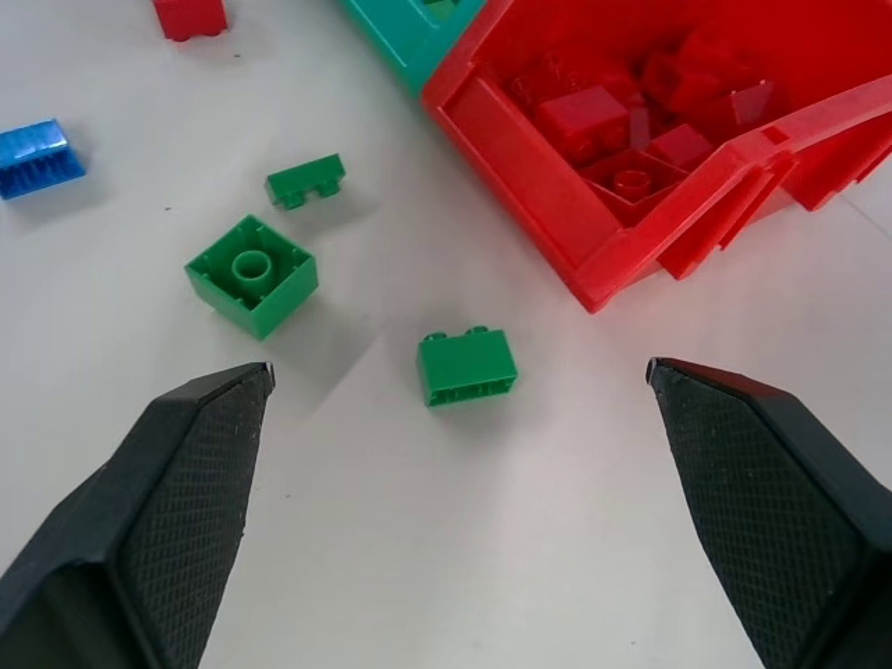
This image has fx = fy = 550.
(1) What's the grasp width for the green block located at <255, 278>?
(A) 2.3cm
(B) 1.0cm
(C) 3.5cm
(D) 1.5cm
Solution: C
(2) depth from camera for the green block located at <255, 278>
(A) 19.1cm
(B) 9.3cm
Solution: A
